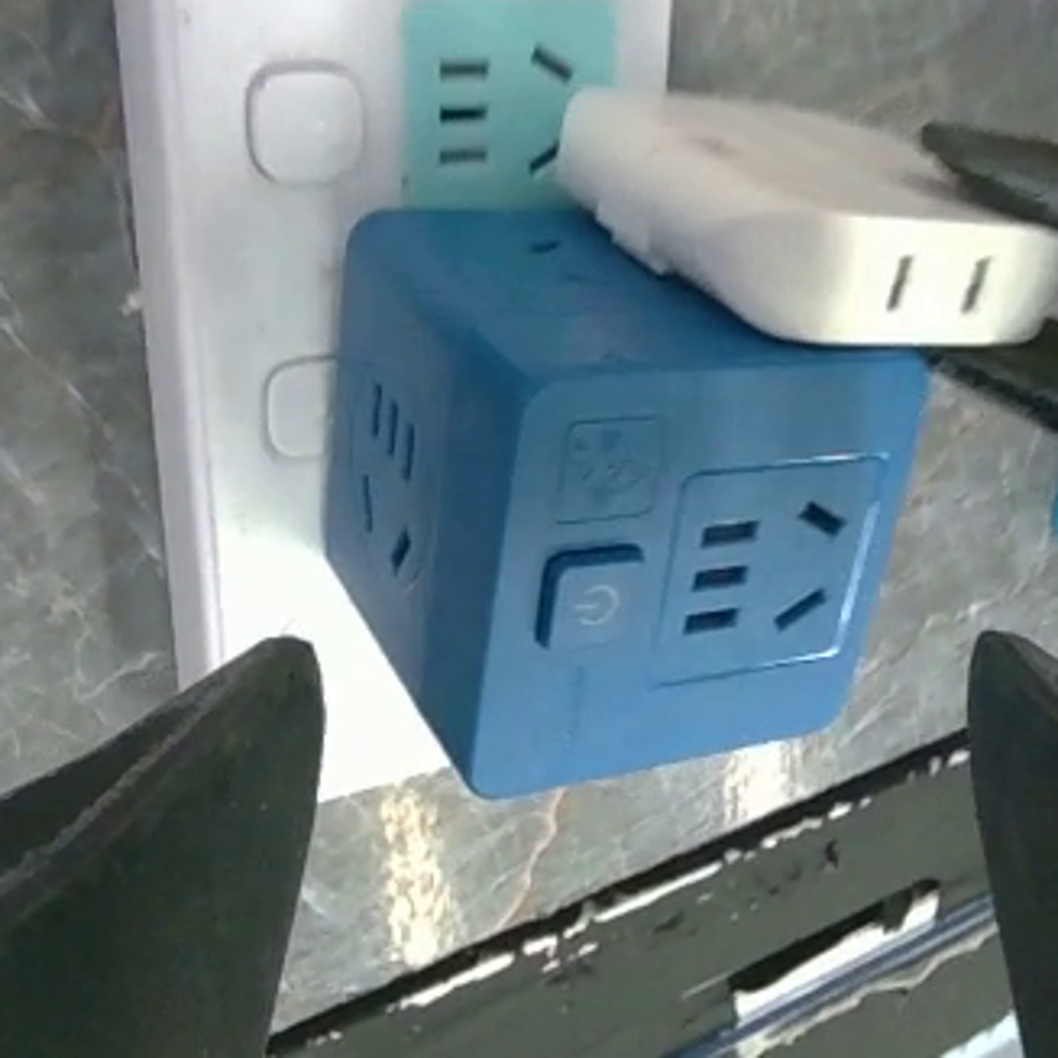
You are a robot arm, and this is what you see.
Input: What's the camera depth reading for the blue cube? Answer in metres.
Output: About 0.164 m.
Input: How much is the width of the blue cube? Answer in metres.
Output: Somewhere near 0.077 m.
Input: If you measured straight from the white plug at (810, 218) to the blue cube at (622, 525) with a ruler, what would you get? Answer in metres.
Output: That's roughly 0.042 m.
